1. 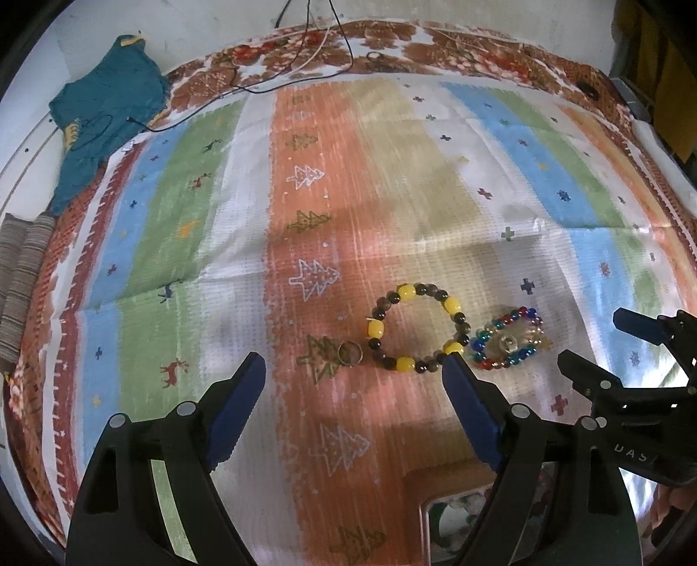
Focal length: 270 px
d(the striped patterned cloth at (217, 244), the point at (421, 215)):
20.4 centimeters
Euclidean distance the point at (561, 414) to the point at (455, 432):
10.7 centimeters
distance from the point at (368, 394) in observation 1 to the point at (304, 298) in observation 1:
9.2 centimeters
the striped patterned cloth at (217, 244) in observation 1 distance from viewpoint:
24.2 centimeters
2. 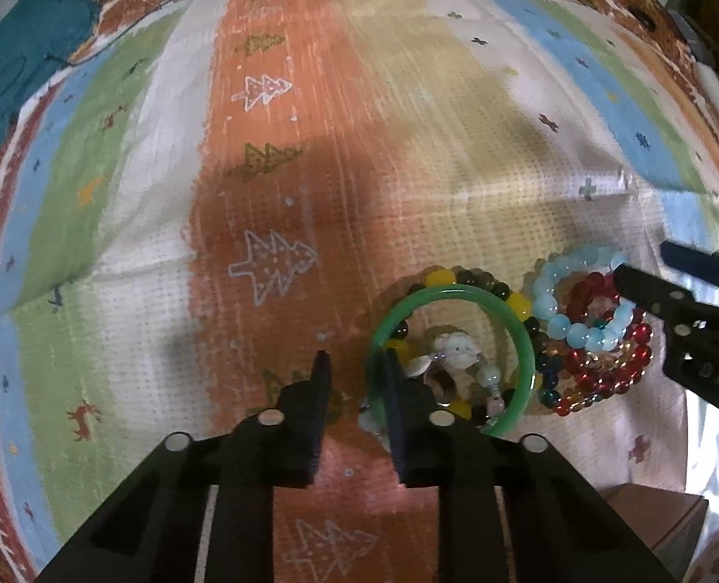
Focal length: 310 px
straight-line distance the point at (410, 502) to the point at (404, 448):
7.0 centimeters
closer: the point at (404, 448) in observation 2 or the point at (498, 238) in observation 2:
the point at (404, 448) in observation 2
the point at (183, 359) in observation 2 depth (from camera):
12.5 centimeters
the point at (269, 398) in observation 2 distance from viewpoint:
12.4 centimeters
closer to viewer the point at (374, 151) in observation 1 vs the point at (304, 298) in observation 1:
the point at (304, 298) in observation 1
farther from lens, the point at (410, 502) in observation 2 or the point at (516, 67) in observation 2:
the point at (516, 67) in observation 2
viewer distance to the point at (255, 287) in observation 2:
13.7 centimeters
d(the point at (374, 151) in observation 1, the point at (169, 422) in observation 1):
32.2 centimeters
